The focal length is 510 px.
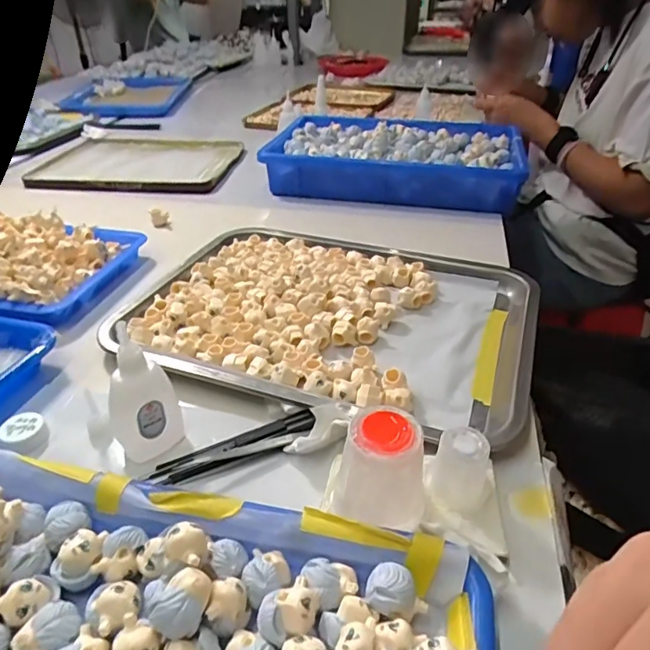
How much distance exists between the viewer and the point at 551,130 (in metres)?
0.925

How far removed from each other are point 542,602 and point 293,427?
17.8 cm

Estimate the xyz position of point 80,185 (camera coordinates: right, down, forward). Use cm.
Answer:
(-36.5, -20.7, 76.6)

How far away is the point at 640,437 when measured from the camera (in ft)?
1.888

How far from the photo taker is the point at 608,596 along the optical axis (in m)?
0.126

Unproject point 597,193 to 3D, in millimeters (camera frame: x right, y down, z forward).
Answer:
(475, -228, 894)

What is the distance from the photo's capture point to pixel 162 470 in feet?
1.089

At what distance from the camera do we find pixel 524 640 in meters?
0.248

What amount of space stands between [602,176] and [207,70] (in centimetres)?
109.7

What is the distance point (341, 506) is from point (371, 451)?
0.167 feet

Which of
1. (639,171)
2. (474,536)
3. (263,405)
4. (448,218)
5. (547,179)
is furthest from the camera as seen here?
(547,179)

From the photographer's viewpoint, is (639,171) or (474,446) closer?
(474,446)

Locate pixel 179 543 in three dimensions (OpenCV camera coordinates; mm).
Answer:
(-69, 104, 245)

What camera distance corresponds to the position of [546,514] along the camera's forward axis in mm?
308

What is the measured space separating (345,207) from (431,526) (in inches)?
20.73

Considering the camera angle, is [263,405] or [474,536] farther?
[263,405]

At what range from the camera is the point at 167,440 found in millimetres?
352

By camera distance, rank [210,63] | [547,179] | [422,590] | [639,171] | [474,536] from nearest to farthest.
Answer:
[422,590]
[474,536]
[639,171]
[547,179]
[210,63]

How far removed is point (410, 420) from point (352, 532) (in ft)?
0.213

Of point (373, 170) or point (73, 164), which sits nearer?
point (373, 170)

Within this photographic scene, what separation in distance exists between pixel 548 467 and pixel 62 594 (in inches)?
11.52

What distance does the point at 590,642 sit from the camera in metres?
0.118

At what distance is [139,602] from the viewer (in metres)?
0.244
